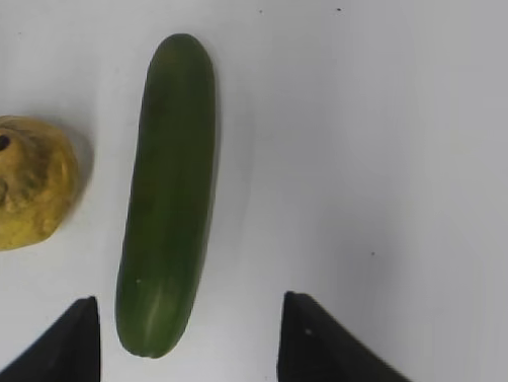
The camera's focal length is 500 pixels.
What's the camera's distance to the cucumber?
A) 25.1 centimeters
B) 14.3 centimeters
A
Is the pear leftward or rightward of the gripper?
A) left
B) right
A
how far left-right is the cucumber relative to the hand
Left 0.8 centimeters.
